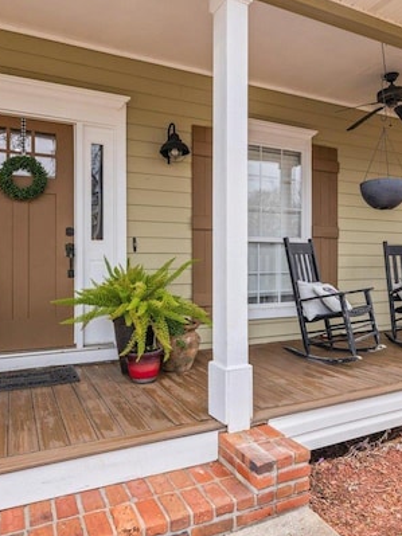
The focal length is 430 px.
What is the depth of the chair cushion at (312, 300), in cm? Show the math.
Edge pixels: (300, 280), (310, 321)
Actual size ≈ 33.6 cm
Size in pixels = √((310 − 300)² + (321 − 280)²) = 42 px
Depth = focal length × actual size / size in pixels = 430 × 33.6 / 42 = 344.0 cm
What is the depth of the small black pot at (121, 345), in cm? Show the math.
Edge pixels: (119, 317), (126, 375)
Actual size ≈ 38.8 cm
Size in pixels = √((126 − 119)² + (375 − 317)²) = 58 px
Depth = focal length × actual size / size in pixels = 430 × 38.8 / 58 = 287.7 cm
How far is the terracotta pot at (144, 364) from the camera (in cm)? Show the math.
Edge pixels: (126, 366), (161, 366)
Actual size ≈ 22.5 cm
Size in pixels = 161 − 126 = 35 px
Depth = focal length × actual size / size in pixels = 430 × 22.5 / 35 = 276.4 cm
